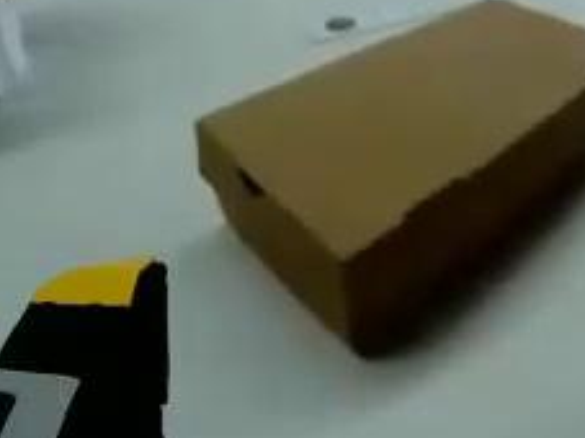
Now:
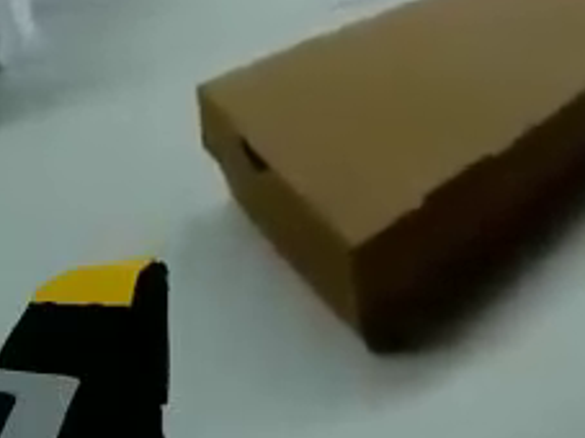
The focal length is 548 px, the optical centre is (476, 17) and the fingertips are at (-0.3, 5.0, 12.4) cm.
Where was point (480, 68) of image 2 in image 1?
[453, 101]
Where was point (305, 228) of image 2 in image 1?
[297, 245]
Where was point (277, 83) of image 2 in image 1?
[269, 116]
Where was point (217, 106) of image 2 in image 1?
[216, 139]
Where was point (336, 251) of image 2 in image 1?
[326, 264]
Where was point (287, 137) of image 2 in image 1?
[280, 165]
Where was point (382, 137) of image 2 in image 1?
[366, 164]
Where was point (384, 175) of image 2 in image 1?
[369, 196]
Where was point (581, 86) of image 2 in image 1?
[544, 114]
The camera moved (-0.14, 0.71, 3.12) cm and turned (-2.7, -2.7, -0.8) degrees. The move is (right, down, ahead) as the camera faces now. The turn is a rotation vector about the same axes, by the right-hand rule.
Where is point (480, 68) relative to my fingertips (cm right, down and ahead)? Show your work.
In image 1: (453, 101)
Lens distortion: small
Corrected for the turn = (453, 101) rotated by (2.7, 2.7, 0.8) degrees = (478, 75)
Disparity in y = 75 − 68 = 7 px, too small to triangulate
Estimated depth ≈ 32.0 cm
Right of the camera = (x − centre x) × depth ÷ focal length = (480 − 476) × 32.0 ÷ 548 = 0.2 cm
Down from the camera = (y − centre y) × depth ÷ focal length = (68 − 17) × 32.0 ÷ 548 = 3.0 cm
From the fingertips = (right, down, depth) − fingertips = (0.2, 3.0, 32.0) − (-0.3, 5.0, 12.4) = (0.5, -2.0, 19.6) cm
Would closing now pinch that exact spot? no
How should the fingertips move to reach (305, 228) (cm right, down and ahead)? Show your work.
In image 1: (297, 245)
Lens distortion: too large to triangulate
Estimated depth ≈ 23.1 cm
Right of the camera ≈ -7.9 cm
Down from the camera ≈ 9.7 cm
From the fingertips = (right, down, depth) − fingertips = (-7.9, 9.7, 23.1) − (-0.3, 5.0, 12.4) = (-7.6, 4.7, 10.7) cm
Would closing now pinch that exact spot? no
